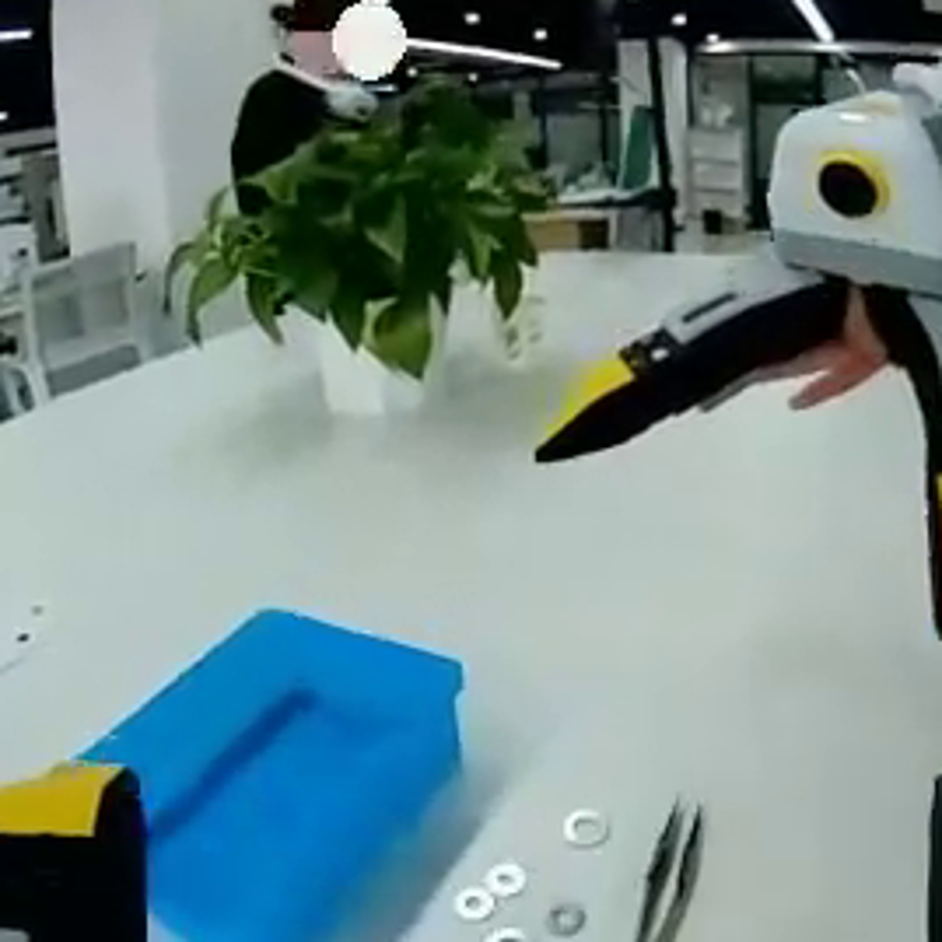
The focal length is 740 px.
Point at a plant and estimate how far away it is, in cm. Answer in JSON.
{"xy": [358, 232], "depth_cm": 63.9}
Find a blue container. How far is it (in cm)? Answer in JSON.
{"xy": [295, 751], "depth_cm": 32.9}
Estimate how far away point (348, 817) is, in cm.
24.3
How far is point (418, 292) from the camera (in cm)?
67.1
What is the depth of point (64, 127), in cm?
296.8
